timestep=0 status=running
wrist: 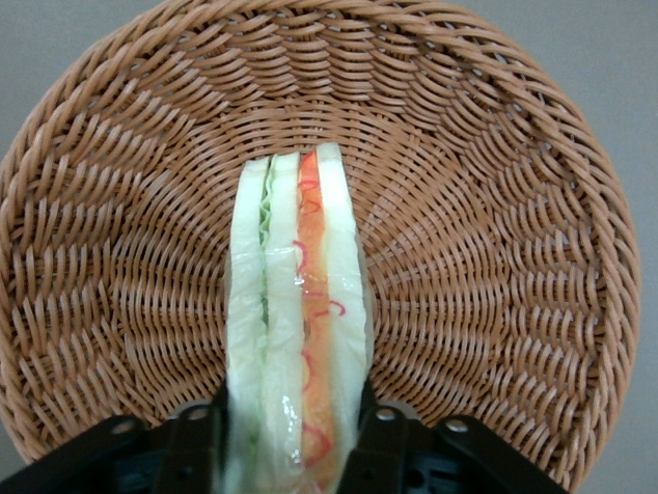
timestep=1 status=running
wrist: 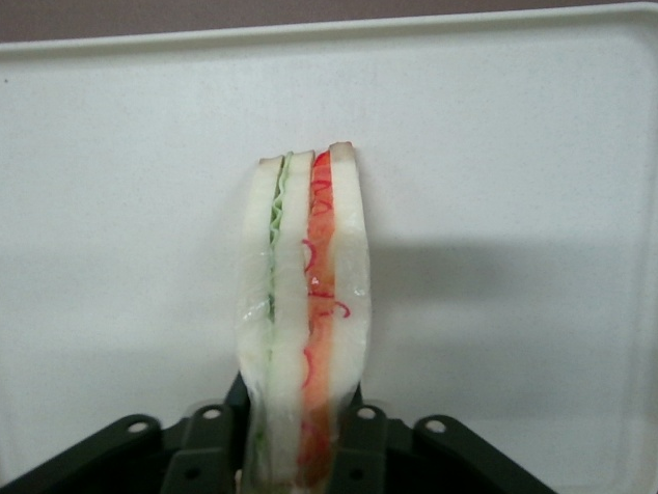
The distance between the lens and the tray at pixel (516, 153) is 7.7 inches.
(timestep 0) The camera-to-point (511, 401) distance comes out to 8.2 inches.
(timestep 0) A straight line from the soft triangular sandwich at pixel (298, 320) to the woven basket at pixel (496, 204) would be 5.0 inches long.
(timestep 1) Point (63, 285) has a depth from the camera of 8.4 inches.
